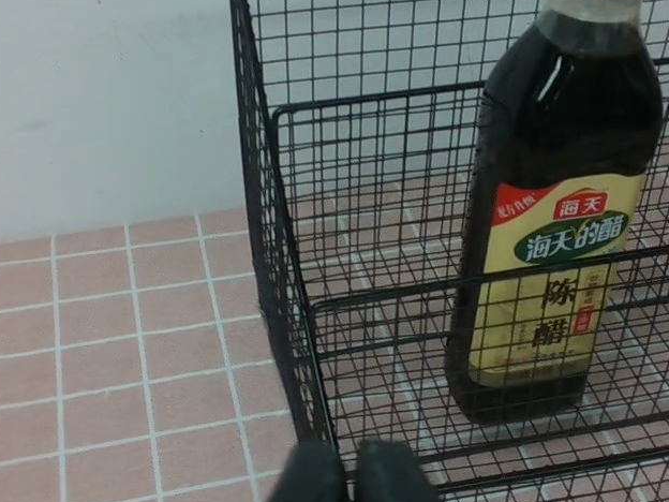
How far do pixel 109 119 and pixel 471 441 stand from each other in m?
0.295

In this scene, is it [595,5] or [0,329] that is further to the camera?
[0,329]

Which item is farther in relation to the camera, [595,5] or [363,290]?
[363,290]

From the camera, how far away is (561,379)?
466 millimetres

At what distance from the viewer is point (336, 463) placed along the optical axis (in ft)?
0.349

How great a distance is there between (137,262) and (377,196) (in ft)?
0.546

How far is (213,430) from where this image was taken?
52.5 cm

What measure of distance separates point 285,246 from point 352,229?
23.1 cm

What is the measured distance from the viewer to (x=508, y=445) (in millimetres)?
490

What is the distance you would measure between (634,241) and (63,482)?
38.8 cm

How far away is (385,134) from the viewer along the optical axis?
0.637 meters

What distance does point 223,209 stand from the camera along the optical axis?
0.671 metres

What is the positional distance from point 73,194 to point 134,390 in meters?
0.155

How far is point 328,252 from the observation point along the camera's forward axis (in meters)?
0.632

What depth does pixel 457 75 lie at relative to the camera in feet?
2.043

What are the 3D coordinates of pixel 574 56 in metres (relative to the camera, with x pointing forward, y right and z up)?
(0.353, 0.087, 0.070)

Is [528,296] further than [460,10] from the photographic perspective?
No

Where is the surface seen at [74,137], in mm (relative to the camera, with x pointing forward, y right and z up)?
(605, -162, 70)

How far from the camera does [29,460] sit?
51.1cm

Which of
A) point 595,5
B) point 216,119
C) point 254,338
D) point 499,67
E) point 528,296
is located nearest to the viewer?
point 595,5

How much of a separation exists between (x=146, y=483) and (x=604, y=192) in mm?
275

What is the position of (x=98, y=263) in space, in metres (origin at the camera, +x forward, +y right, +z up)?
(0.630, -0.154, -0.008)

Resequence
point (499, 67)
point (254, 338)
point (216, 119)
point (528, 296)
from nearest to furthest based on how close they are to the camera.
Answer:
point (499, 67) → point (528, 296) → point (254, 338) → point (216, 119)
